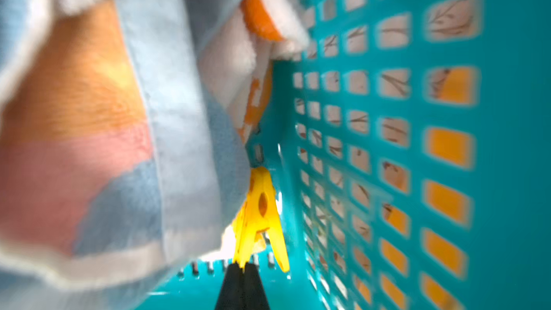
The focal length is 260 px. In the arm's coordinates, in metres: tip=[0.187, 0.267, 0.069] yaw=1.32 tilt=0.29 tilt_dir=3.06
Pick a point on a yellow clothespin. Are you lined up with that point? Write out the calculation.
Yellow clothespin: at (256, 220)
Where the gripper would land: (246, 233)
Gap right in the picture ≈ 0.005 m
Gap up in the picture ≈ 0.006 m
Picture right, in the arm's axes = (cos(yaw), sin(yaw)) = (cos(1.32), sin(1.32)) = (0.248, 0.969)
Picture up, in the arm's axes = (-sin(yaw), cos(yaw)) = (-0.969, 0.248)
Move = gap right × picture right + gap up × picture up = 0.005 × (0.248, 0.969) + 0.006 × (-0.969, 0.248) = (-0.005, 0.006) m
New position = tip + move = (0.187, 0.267) + (-0.005, 0.006) = (0.182, 0.273) m
Length of the move = √((-0.005)² + 0.006²) = 0.008 m
Lined up (within 0.02 m)? 0.008 < 0.02, so yes
